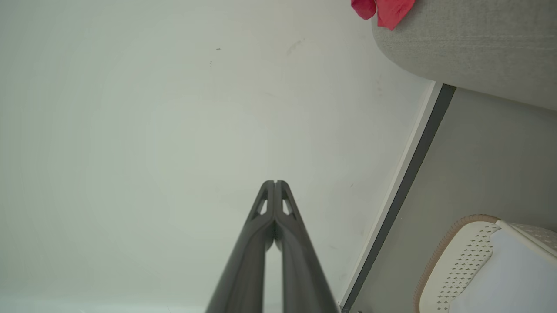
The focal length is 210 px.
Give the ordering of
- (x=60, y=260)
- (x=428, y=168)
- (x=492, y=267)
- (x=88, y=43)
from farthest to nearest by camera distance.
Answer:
1. (x=60, y=260)
2. (x=428, y=168)
3. (x=88, y=43)
4. (x=492, y=267)

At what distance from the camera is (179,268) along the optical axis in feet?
2.612

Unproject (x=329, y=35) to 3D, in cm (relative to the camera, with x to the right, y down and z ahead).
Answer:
(11.9, -30.6, 46.2)

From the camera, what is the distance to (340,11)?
1.442ft

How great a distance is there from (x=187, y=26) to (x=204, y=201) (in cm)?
45.4

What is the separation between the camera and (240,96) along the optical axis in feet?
1.683

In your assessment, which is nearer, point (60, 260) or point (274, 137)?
point (274, 137)

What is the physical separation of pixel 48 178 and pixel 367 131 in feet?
2.977

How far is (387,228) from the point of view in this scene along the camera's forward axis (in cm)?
75.6

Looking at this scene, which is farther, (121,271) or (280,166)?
(121,271)

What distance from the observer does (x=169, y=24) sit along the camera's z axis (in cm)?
43.1

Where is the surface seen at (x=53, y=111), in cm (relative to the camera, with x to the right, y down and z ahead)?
(-54.1, -15.0, 49.0)

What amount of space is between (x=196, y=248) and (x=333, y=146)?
0.587 meters

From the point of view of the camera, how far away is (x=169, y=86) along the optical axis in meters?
0.491

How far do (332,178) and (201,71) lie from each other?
1.490ft

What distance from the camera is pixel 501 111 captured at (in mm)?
419

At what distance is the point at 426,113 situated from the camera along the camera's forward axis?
0.552 meters

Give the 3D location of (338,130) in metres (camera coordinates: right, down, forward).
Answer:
(0.169, -0.116, 0.572)

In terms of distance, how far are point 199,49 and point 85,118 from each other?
335 mm

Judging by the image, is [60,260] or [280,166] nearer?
[280,166]

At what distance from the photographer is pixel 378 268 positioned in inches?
32.02

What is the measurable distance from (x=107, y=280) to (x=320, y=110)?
3.299 ft

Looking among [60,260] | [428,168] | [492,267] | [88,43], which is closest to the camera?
[492,267]
